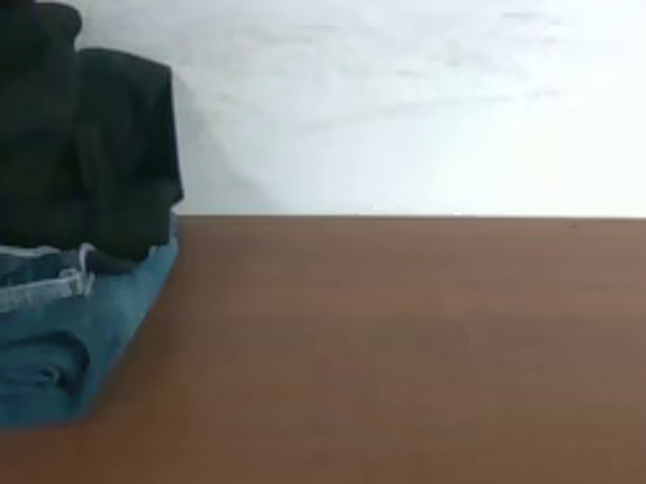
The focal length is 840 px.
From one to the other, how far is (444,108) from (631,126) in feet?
0.446

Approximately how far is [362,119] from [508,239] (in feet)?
0.443

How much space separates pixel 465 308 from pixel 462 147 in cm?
15.3

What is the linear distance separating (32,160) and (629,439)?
314 millimetres

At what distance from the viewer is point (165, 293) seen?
0.515 meters

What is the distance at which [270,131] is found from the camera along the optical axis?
606 millimetres

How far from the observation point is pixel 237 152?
0.612 m

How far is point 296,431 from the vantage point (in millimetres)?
394

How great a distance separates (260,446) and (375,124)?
0.293 m

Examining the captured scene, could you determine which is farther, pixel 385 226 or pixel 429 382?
pixel 385 226

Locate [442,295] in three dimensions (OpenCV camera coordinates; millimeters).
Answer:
(75, 34, 522)

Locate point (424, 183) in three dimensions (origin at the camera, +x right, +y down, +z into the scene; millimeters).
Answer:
(75, -42, 624)

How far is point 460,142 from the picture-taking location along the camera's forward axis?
611 mm

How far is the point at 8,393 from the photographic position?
39.0 cm

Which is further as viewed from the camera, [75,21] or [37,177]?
[75,21]

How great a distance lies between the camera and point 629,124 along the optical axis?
0.606 m

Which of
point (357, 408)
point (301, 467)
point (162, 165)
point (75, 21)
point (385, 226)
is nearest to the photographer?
point (301, 467)

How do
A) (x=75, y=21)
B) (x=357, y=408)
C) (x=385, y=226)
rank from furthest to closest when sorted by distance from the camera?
(x=385, y=226)
(x=75, y=21)
(x=357, y=408)

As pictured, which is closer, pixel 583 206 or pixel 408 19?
pixel 408 19

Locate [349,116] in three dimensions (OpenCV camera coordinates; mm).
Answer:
(19, -88, 602)

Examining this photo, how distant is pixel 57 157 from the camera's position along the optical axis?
408 millimetres

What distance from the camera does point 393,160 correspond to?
616 millimetres

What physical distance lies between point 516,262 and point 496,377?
14.5cm
